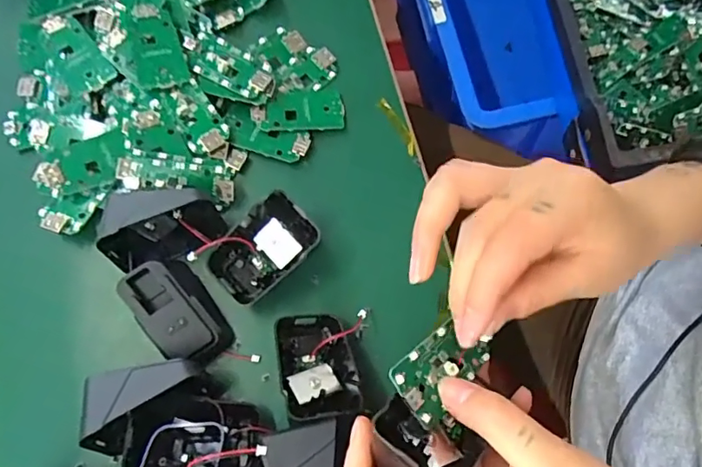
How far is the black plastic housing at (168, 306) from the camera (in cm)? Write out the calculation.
Endpoints: (143, 263), (209, 362)
Physical size: about 7.3 cm
Size in the image = sqrt((209 - 143)^2 + (362 - 263)^2) = 119 px
Focal length: about 530 px
Depth = focal length * physical size / size in the image = 530 * 7.3 / 119 = 32.5 cm
